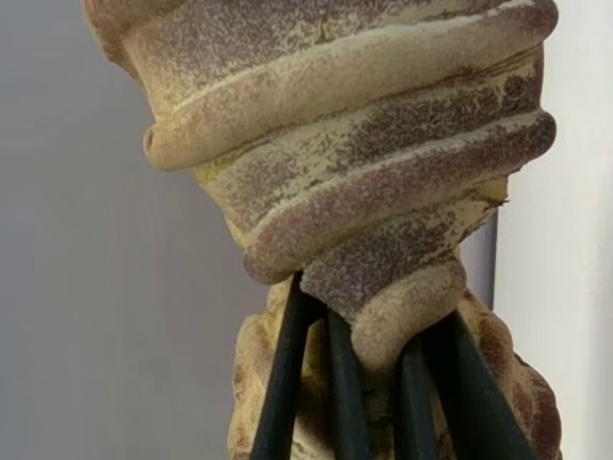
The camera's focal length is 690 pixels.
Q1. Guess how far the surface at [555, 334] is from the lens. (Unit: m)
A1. It's about 0.242 metres away.

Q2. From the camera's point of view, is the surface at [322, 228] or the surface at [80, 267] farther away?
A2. The surface at [80, 267] is deeper.

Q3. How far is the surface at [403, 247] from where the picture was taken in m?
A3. Somewhere near 0.101 metres.

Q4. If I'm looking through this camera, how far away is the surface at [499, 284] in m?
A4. The surface at [499, 284] sits about 0.263 metres away.

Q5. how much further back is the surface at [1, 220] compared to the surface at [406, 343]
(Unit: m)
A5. About 0.251 metres further away.

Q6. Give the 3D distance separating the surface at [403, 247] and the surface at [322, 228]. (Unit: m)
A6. Best guess: 0.012 metres.

